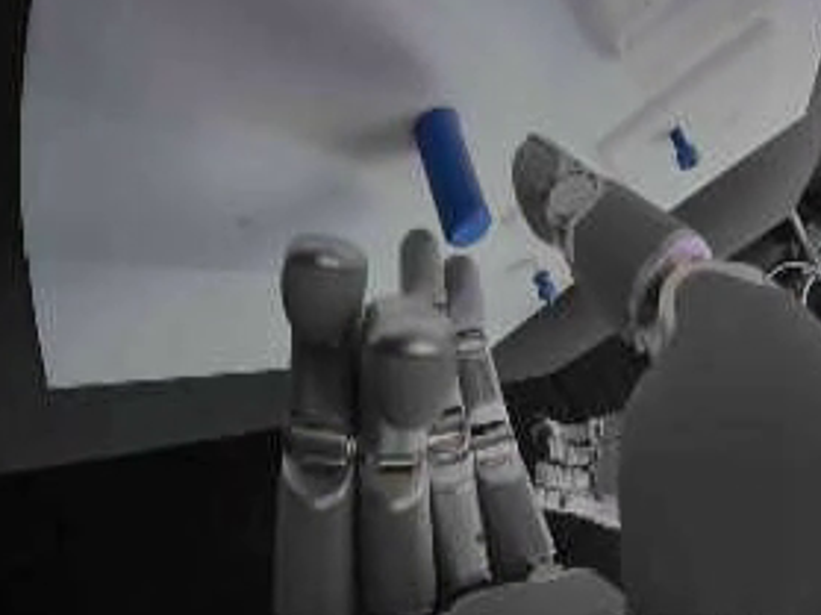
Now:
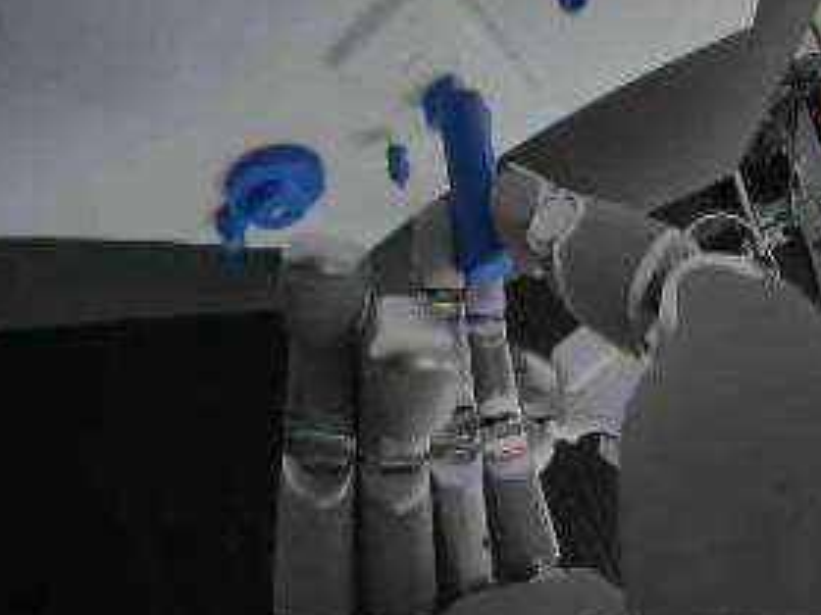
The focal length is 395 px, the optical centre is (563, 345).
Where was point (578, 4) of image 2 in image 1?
[692, 164]
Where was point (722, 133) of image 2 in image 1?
[782, 189]
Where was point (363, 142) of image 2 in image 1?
[514, 267]
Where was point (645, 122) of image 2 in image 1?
[722, 202]
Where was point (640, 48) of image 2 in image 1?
[722, 158]
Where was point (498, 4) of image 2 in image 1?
[630, 162]
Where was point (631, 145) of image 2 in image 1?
[709, 221]
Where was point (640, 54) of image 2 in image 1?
[722, 162]
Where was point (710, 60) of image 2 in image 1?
[773, 146]
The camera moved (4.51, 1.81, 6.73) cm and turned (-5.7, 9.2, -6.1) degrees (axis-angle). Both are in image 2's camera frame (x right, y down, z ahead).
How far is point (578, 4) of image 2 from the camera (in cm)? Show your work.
In image 1: (692, 164)
Lens distortion: too large to triangulate
Depth ~ 14.6 cm
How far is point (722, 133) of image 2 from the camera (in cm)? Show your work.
In image 1: (782, 189)
Lens distortion: too large to triangulate
Depth ~ 44.2 cm
